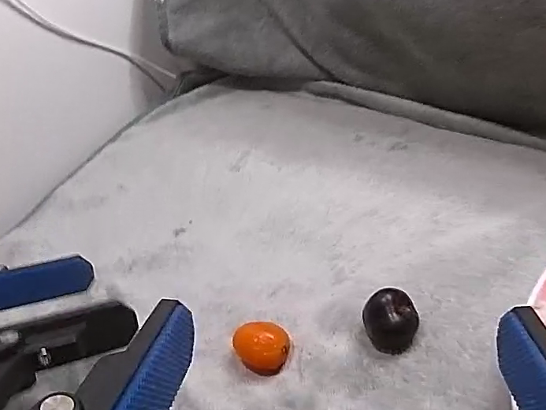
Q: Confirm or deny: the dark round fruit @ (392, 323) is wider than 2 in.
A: no
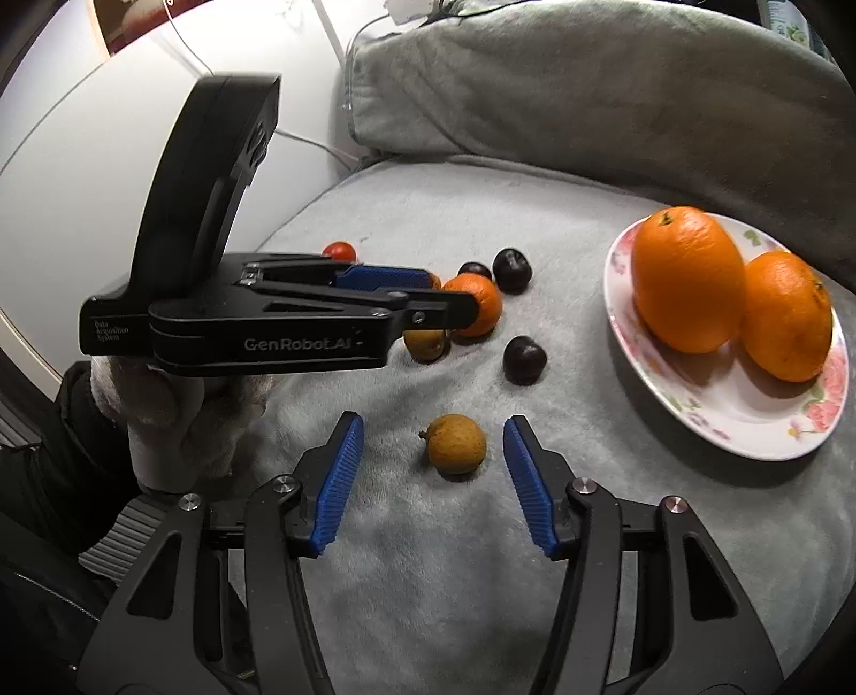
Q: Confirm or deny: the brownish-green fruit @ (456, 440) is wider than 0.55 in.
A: yes
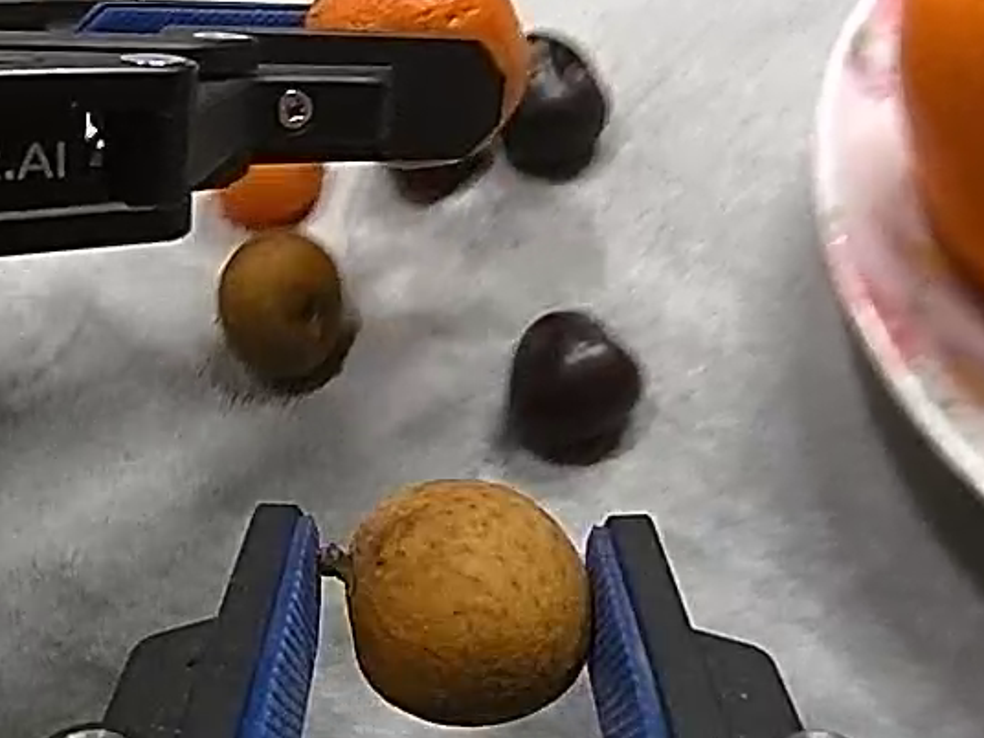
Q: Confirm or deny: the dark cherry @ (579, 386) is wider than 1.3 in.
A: no
